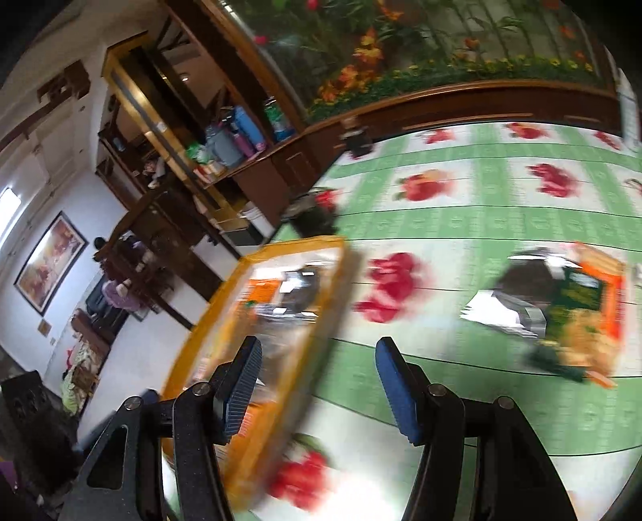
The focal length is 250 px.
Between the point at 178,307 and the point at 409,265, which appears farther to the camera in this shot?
the point at 178,307

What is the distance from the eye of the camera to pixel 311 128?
4.018 ft

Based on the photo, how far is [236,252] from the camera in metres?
1.051

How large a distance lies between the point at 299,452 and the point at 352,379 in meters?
0.081

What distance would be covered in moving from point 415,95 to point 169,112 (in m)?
1.892

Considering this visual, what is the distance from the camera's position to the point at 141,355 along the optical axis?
2191 millimetres

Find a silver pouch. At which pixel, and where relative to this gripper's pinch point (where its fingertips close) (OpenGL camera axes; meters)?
(518,297), offset (0.148, 0.021, -0.008)

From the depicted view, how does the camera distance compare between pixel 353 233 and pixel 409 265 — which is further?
pixel 353 233

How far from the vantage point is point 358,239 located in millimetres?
320

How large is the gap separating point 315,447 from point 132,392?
274.3 centimetres

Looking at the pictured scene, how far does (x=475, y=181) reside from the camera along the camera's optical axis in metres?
0.273

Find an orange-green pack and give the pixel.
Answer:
(586, 313)

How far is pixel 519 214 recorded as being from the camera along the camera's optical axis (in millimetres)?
202

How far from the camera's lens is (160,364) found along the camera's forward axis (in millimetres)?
1841

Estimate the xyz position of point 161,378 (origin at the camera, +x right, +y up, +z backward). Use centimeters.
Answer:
(-136.7, -89.0, -170.8)

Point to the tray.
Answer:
(337, 289)

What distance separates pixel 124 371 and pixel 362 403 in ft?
10.926

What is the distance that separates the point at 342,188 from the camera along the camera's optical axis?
443 millimetres

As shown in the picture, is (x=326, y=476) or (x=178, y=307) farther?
(x=178, y=307)

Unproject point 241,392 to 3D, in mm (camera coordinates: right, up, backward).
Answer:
(-29, -45, -85)
